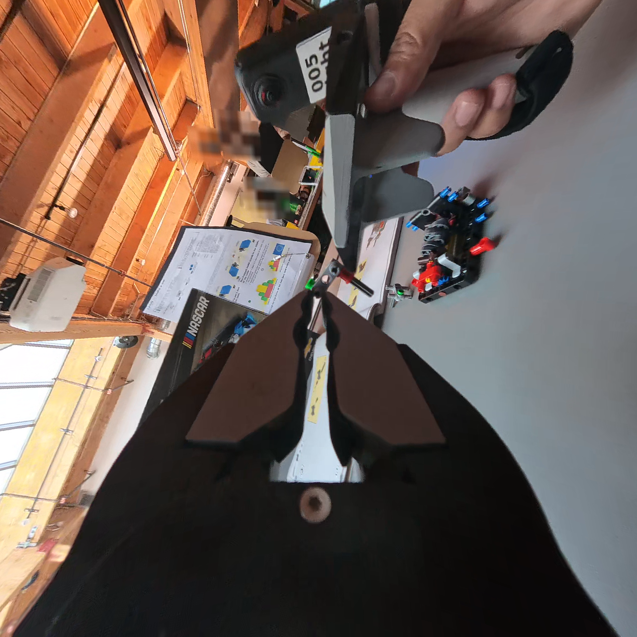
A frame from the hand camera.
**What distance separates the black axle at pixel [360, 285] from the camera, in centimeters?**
15.7 centimeters

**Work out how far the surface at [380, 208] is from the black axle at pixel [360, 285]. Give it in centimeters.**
5.8 centimeters

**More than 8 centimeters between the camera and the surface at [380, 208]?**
yes

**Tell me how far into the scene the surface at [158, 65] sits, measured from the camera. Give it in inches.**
165.1 inches

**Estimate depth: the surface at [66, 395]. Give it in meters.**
4.889 meters

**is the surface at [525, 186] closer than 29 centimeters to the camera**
yes

